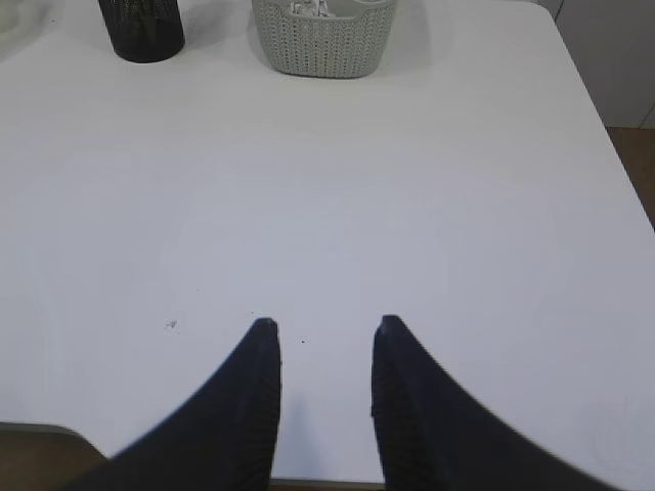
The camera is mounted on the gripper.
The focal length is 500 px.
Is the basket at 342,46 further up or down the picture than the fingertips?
up
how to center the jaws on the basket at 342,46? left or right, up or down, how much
26 mm to the right, 28 mm up
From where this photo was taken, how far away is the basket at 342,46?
507 mm
